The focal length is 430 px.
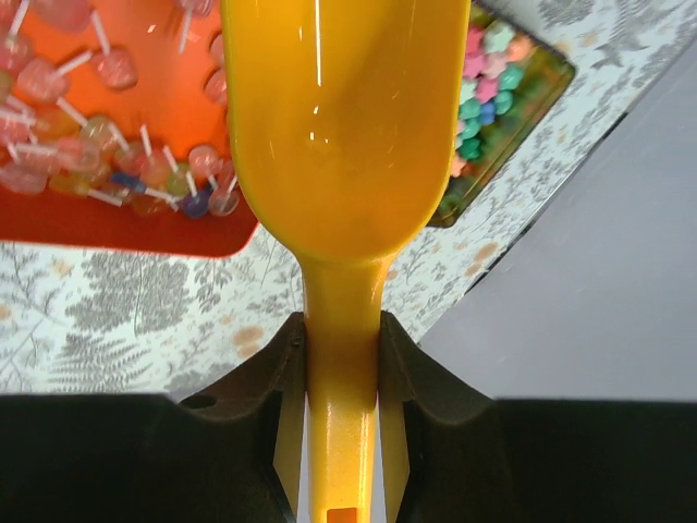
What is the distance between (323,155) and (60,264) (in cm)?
30.5

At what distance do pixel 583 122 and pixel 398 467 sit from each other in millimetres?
514

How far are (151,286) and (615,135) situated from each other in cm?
57.0

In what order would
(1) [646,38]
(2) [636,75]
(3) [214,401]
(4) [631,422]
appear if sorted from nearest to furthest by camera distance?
(4) [631,422] < (3) [214,401] < (1) [646,38] < (2) [636,75]

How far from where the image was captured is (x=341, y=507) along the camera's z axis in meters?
0.137

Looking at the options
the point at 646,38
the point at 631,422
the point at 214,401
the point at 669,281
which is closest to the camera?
the point at 631,422

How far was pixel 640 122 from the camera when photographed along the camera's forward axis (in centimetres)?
51.8

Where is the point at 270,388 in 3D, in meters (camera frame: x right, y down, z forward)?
(-0.015, 0.024, 0.083)

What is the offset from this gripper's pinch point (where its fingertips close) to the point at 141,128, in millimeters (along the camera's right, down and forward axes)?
(-129, -106, 116)

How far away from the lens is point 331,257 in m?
0.113

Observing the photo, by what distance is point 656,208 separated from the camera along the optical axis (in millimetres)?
513

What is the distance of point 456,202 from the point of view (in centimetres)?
41.9

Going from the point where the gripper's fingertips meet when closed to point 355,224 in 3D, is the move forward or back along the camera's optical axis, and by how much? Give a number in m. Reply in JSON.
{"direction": "back", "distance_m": 0.035}

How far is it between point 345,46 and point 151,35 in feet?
0.586

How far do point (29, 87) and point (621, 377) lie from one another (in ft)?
2.153

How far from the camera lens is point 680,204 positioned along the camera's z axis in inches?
19.39

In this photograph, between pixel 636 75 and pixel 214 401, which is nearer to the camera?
pixel 214 401

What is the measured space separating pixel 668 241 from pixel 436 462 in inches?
23.00

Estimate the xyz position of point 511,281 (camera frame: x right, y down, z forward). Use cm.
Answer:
(25.8, 2.4, 67.8)

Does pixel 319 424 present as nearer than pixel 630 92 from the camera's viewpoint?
Yes

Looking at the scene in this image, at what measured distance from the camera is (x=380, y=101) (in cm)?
11.1

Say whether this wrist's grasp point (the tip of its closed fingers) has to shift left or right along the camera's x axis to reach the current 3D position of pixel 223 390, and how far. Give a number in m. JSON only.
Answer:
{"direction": "left", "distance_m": 0.022}

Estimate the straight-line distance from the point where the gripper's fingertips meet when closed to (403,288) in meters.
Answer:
0.462

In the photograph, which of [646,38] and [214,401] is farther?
[646,38]

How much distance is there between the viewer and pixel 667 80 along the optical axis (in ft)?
1.598

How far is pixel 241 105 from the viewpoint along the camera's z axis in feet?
0.344

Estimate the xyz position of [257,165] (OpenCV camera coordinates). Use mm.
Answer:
(-24, -26, 110)
